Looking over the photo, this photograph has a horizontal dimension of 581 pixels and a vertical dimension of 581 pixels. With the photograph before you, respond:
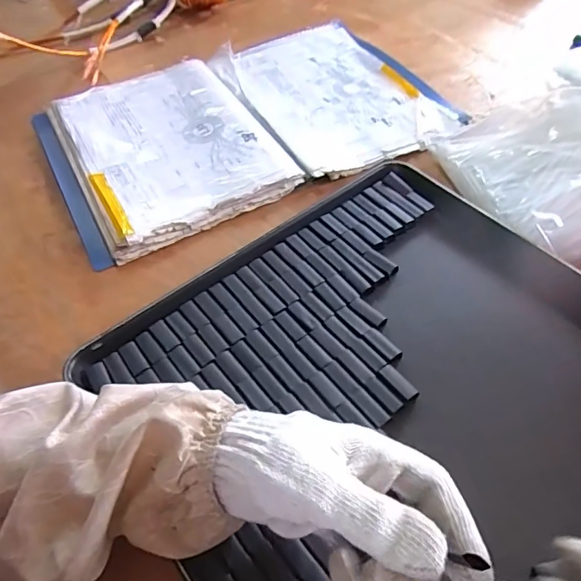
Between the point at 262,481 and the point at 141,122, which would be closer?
the point at 262,481

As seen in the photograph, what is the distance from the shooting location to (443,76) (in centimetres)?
67.3

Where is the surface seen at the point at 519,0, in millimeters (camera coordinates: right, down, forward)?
(415, -525, 869)

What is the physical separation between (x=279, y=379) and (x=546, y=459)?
206 millimetres

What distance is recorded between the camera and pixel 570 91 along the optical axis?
0.515m

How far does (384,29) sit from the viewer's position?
76.2cm

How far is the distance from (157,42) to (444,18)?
0.467 m

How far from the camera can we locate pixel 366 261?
451 mm

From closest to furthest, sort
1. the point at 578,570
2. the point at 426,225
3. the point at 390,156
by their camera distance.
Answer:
the point at 578,570, the point at 426,225, the point at 390,156

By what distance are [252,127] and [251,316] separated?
27.7 centimetres

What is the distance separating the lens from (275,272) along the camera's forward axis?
44.7 centimetres

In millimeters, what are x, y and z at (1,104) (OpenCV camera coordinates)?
(-403, -259, 668)

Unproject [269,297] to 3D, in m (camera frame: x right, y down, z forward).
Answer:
(-0.019, 0.006, 0.425)

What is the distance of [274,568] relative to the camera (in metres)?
0.299

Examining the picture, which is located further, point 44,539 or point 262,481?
point 44,539

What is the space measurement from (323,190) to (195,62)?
30.9 cm

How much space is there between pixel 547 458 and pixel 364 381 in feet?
0.469

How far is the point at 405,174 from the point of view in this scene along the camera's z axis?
0.519 meters

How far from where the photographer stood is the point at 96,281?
0.462 meters

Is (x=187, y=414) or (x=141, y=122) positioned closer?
(x=187, y=414)

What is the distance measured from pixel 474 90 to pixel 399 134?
0.162m

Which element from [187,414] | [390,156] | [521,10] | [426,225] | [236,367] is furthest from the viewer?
[521,10]

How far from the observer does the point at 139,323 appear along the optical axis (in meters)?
0.411
